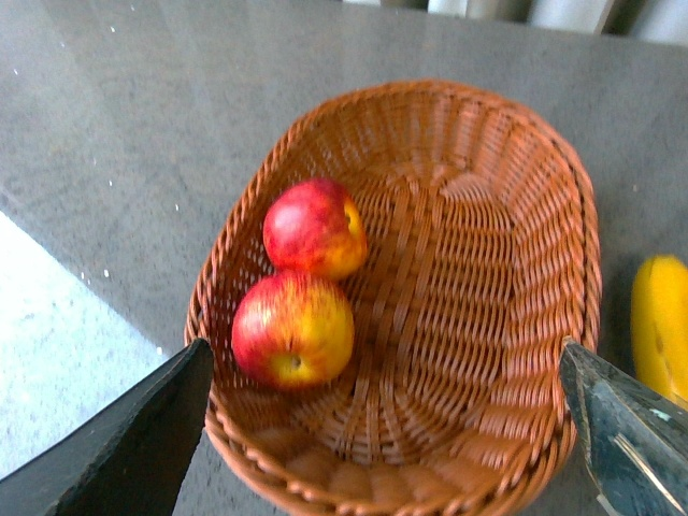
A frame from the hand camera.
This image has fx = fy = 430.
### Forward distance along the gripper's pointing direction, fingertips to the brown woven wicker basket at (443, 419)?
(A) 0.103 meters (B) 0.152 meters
A

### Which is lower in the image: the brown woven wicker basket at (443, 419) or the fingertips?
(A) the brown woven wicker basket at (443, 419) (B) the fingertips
A

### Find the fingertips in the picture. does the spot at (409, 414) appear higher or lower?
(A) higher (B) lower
B

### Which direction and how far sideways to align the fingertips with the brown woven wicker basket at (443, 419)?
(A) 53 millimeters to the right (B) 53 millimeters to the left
A

